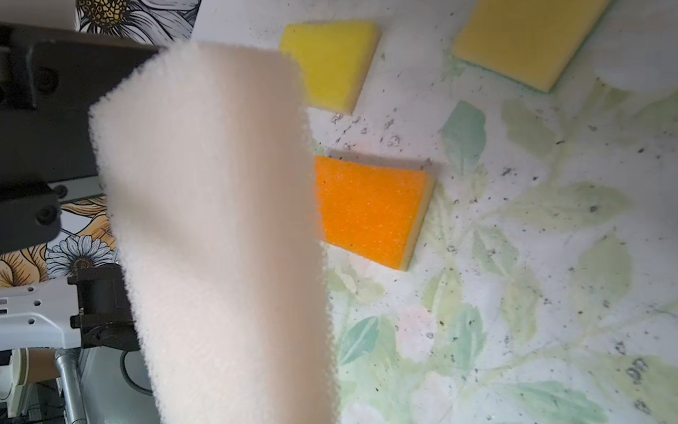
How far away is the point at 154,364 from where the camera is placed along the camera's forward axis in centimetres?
11.3

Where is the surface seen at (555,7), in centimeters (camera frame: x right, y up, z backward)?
(12.0, 10.6, -25.1)

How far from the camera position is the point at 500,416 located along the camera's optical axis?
237mm

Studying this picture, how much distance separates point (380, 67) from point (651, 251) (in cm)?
22.8

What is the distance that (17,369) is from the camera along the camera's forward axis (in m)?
0.68

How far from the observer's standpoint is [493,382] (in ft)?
0.80

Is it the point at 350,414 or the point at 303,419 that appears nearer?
the point at 303,419

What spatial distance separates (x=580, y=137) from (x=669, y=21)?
6.1 cm

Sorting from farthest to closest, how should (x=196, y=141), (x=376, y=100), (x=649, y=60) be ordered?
(x=376, y=100) → (x=649, y=60) → (x=196, y=141)

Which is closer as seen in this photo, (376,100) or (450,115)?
(450,115)

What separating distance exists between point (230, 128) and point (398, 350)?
251 millimetres

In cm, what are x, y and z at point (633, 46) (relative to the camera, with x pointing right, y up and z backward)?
(15.8, 8.2, -24.7)

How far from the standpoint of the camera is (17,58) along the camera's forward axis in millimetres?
103

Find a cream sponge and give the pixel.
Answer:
(217, 263)

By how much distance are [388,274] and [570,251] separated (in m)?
0.12

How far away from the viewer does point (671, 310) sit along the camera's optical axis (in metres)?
0.21

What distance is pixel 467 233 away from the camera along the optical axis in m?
0.27

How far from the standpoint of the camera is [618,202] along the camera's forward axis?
23.2 cm
